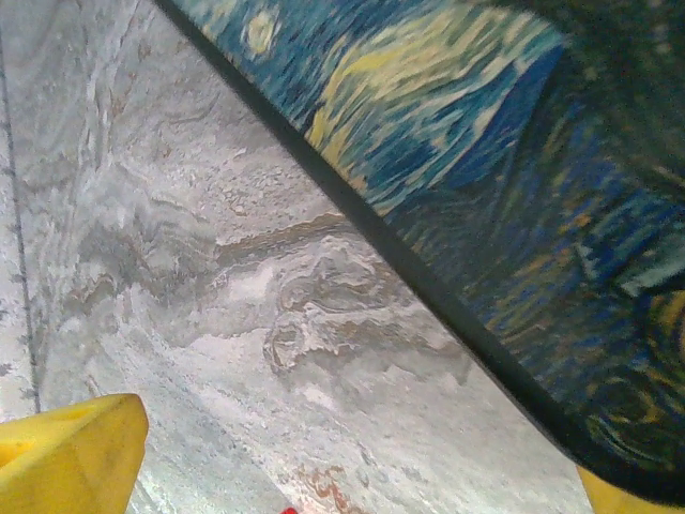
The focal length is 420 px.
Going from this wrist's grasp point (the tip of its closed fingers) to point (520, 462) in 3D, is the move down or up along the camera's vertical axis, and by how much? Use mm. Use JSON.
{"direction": "down", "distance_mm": 33}

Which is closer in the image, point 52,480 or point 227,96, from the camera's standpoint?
point 52,480

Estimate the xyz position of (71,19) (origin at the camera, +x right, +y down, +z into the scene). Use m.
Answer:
(-0.215, -0.189, 0.332)

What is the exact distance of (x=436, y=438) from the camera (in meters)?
0.154

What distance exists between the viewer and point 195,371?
23.4 cm

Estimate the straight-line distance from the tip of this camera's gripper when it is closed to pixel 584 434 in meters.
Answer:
0.050

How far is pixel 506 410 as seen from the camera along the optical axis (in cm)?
14.0

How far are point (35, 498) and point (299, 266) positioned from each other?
13.5 centimetres

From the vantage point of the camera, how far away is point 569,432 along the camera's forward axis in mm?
92

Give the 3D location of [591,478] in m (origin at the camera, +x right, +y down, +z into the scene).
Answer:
(0.051, 0.045, 0.084)

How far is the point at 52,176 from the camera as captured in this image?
1.139 feet

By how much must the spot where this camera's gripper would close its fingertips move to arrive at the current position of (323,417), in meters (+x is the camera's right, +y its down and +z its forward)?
(-0.009, 0.035, 0.090)

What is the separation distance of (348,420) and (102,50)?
0.308m

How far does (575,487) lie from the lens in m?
0.128

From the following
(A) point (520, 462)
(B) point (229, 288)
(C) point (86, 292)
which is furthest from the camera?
(C) point (86, 292)

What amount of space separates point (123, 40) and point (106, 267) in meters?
0.157

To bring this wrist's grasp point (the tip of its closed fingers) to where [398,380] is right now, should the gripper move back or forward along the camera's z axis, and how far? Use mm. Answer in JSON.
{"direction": "forward", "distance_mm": 69}

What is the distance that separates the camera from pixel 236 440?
0.705 ft

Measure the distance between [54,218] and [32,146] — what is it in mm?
85

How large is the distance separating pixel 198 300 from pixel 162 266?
0.134ft

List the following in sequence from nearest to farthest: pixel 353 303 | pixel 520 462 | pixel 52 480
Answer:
1. pixel 52 480
2. pixel 520 462
3. pixel 353 303

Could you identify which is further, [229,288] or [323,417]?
[229,288]

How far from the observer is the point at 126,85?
0.282 meters

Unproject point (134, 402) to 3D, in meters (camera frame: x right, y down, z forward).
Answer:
(-0.045, 0.031, 0.090)

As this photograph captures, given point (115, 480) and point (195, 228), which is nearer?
point (115, 480)

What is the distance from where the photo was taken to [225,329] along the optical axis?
221mm

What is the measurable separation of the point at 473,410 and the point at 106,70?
32.4cm
